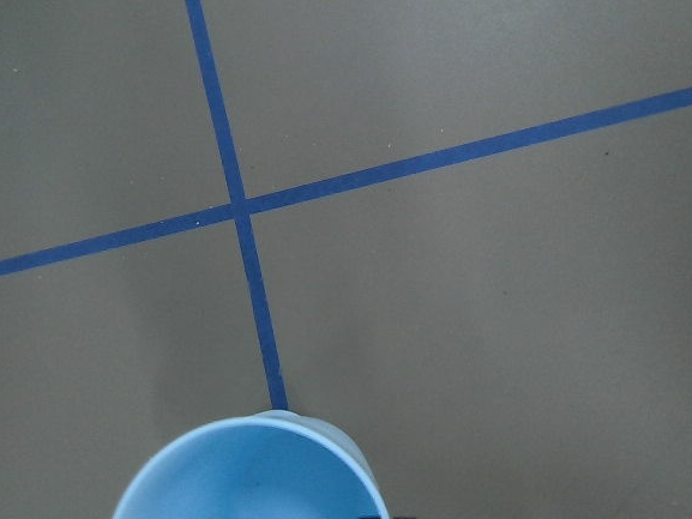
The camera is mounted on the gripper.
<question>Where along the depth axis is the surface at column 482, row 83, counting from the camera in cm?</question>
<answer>32.8 cm</answer>
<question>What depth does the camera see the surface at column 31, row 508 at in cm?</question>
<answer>35.5 cm</answer>
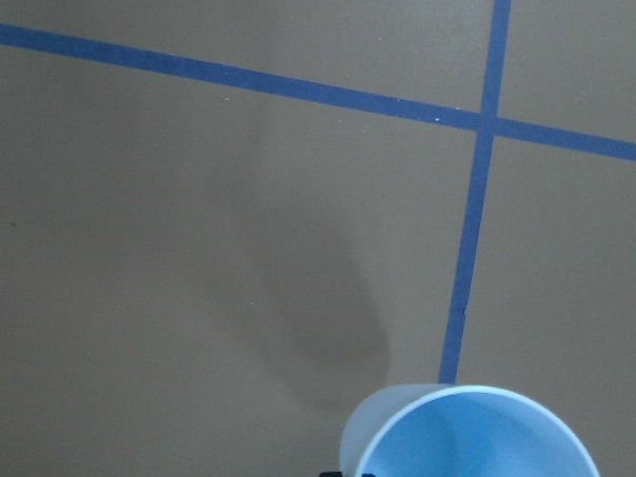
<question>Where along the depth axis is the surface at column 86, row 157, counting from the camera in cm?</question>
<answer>24.2 cm</answer>
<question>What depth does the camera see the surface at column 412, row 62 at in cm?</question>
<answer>26.4 cm</answer>
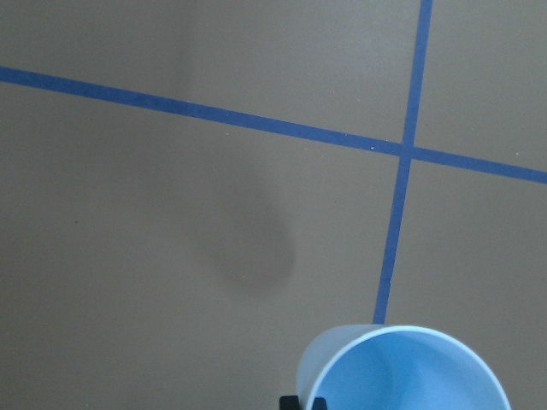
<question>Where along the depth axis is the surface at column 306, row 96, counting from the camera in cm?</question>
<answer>30.0 cm</answer>
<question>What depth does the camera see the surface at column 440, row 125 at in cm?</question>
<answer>31.9 cm</answer>
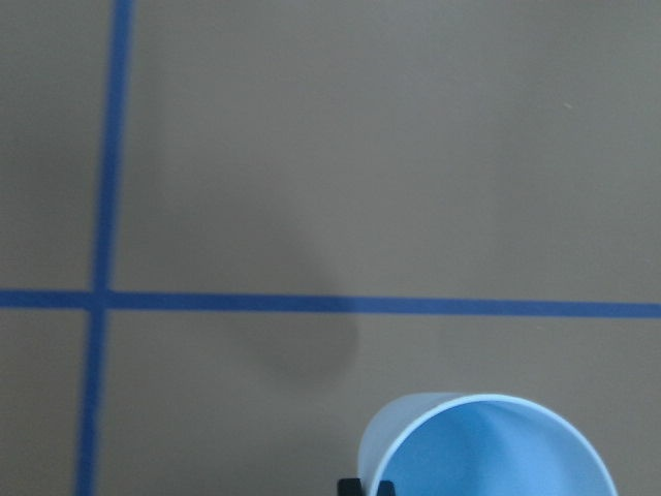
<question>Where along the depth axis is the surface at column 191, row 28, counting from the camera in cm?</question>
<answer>26.5 cm</answer>
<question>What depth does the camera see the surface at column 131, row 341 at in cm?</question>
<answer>26.3 cm</answer>
